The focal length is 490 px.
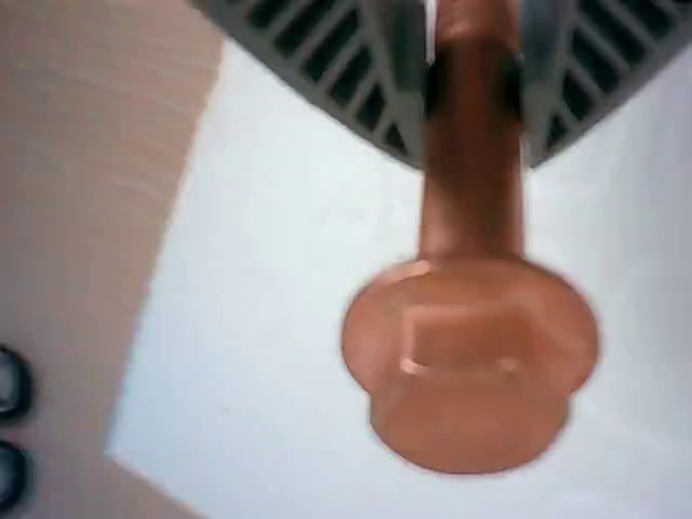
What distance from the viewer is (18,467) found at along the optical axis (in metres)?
0.27

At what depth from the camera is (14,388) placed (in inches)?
10.58

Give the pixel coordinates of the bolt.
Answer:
(470, 358)

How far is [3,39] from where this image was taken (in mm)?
254

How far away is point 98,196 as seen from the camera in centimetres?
28.0

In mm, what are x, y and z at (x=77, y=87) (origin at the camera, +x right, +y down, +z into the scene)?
(-148, -95, 271)

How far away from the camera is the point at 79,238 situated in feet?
0.91

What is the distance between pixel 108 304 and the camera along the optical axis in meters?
0.29

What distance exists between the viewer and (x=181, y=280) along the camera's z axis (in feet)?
1.00

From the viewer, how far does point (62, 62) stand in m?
0.27
